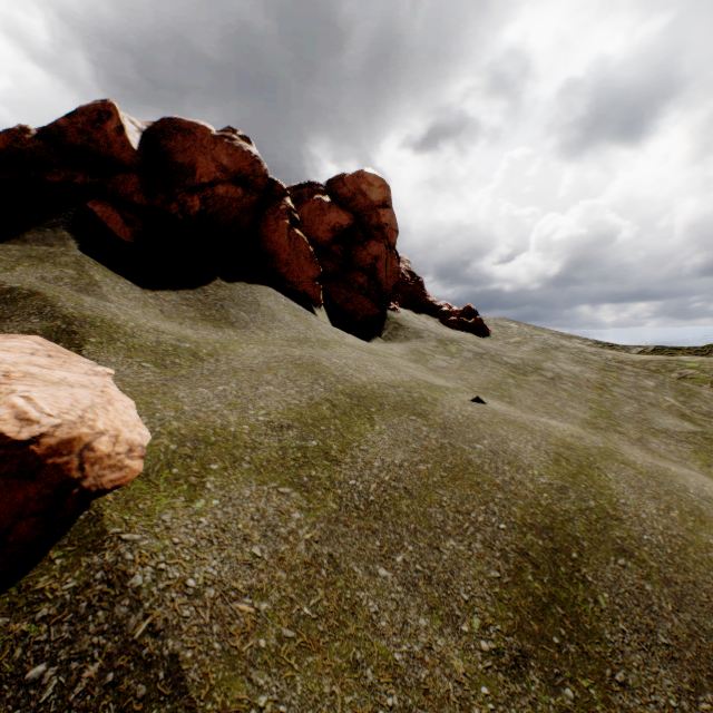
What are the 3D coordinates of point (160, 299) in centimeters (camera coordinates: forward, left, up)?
(820, 450, 132)

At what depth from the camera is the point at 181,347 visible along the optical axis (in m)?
6.34

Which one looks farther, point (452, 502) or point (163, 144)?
point (163, 144)

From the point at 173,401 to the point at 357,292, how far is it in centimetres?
1485

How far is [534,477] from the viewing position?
224 inches

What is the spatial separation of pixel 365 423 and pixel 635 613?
395 cm

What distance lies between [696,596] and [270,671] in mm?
5458

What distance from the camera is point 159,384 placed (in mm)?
4984

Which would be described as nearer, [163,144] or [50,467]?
[50,467]

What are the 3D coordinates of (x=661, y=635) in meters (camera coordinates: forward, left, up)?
(4.00, -3.42, -3.13)

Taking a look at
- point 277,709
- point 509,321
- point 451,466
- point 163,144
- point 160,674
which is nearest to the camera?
point 160,674

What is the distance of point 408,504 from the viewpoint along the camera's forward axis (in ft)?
14.6

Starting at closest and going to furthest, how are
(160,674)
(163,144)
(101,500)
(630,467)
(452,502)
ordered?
(160,674)
(101,500)
(452,502)
(630,467)
(163,144)

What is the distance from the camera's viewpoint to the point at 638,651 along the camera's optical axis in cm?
380

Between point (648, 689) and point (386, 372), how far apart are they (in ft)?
19.5

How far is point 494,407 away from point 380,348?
5.52 metres

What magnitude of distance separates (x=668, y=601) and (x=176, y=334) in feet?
27.4

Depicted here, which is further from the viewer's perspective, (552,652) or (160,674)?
(552,652)

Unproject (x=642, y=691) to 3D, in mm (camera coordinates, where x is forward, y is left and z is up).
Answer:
(3494, -2801, -3281)

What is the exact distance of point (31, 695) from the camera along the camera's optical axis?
6.51ft

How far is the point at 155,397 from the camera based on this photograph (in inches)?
179

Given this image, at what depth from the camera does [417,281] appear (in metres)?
24.5

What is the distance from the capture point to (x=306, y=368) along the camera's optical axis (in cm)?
678
